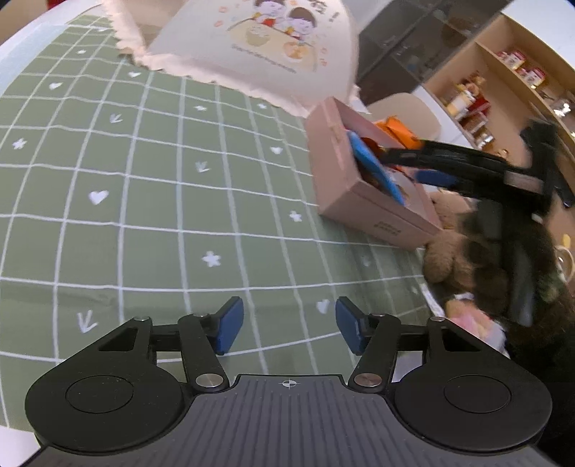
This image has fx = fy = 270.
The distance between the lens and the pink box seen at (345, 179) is 290 mm.
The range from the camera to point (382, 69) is 1471 mm.
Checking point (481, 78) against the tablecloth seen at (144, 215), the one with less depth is the tablecloth seen at (144, 215).
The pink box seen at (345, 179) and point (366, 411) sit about 266 mm from each other.
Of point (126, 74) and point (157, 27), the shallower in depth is point (126, 74).
